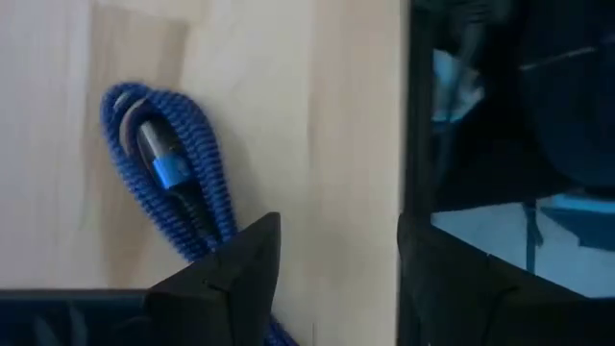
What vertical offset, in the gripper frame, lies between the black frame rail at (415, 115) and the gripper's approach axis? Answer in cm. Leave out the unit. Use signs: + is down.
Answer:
-3.0
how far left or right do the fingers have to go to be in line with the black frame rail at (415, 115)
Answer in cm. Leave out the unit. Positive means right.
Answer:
4.3
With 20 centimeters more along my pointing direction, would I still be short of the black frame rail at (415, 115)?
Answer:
no
